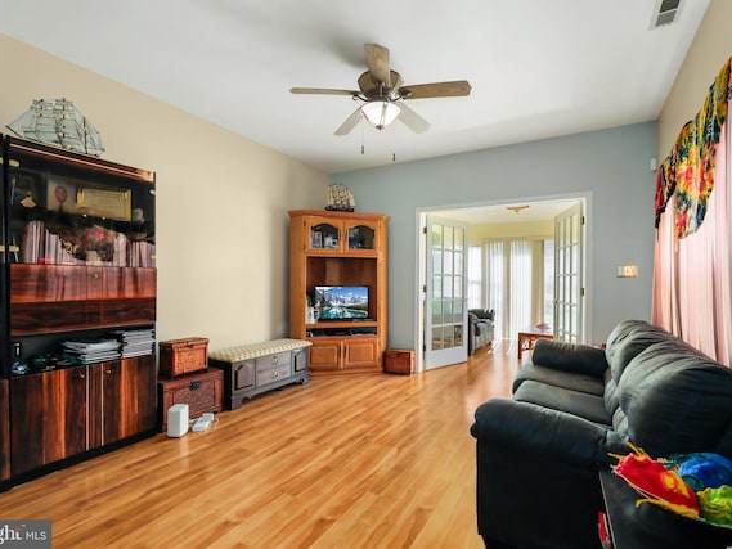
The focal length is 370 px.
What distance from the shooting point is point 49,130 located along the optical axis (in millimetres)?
2418

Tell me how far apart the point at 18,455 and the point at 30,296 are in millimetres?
930

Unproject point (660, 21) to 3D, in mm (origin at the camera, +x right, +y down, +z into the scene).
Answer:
(1763, -1515, 2164)

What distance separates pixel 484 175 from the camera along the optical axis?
14.6 ft

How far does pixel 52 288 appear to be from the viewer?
93.9 inches

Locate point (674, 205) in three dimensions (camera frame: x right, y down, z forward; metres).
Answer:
(2.18, -0.49, 2.55)

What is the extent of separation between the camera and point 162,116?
11.0 ft

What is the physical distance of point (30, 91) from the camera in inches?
101

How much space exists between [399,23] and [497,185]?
2565 mm

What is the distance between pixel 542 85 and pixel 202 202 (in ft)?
10.7

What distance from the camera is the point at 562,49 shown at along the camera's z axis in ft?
8.21

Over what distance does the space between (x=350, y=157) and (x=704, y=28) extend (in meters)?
3.47

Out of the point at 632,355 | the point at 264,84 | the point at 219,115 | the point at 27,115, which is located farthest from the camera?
the point at 219,115

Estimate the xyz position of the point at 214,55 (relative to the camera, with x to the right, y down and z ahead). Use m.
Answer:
(-1.07, -1.55, 2.64)

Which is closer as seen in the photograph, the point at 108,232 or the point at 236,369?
the point at 108,232

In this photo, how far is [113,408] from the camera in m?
2.65

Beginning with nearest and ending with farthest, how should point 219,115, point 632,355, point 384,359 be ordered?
point 632,355 < point 219,115 < point 384,359

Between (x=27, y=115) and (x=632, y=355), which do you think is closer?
(x=632, y=355)

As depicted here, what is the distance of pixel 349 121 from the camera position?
2834 mm

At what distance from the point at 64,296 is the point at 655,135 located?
515 cm

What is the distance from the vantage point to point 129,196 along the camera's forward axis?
2834 mm

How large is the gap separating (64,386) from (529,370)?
3.25 m

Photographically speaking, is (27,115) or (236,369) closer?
(27,115)
